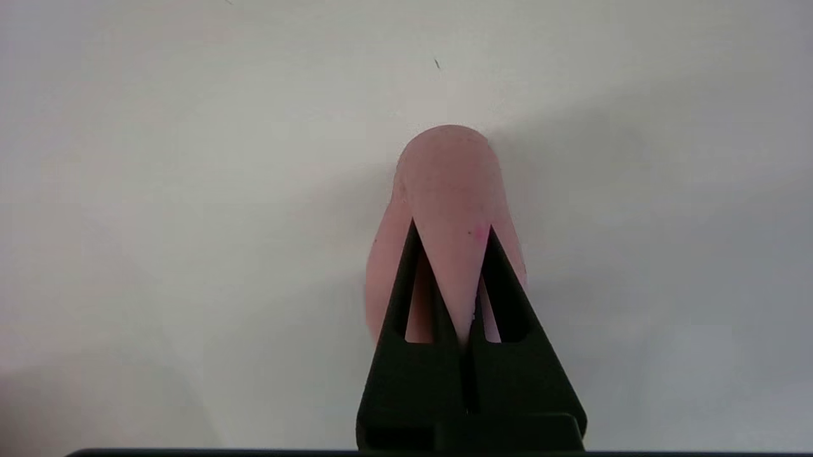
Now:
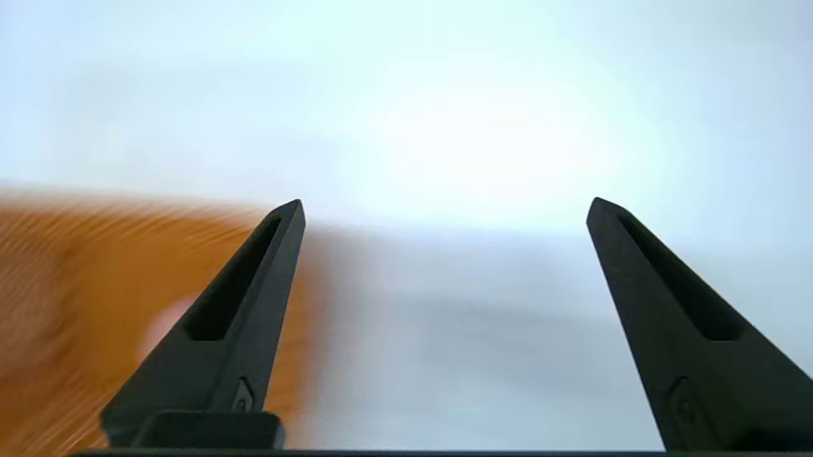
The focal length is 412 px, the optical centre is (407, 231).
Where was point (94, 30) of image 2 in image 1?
out of view
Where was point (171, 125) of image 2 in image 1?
out of view
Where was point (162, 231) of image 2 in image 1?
out of view
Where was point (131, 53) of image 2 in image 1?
out of view
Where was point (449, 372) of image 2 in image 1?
out of view
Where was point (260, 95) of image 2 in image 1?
out of view
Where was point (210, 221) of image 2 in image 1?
out of view
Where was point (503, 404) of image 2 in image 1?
out of view
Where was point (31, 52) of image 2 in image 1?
out of view
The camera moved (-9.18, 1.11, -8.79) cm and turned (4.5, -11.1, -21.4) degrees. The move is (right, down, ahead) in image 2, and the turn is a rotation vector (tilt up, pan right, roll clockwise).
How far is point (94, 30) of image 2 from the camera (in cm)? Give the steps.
Match in image 1: out of view, so can't triangulate
Estimated depth: about 36.1 cm
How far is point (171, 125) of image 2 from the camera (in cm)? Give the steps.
Match in image 1: out of view, so can't triangulate
Estimated depth: about 34.6 cm
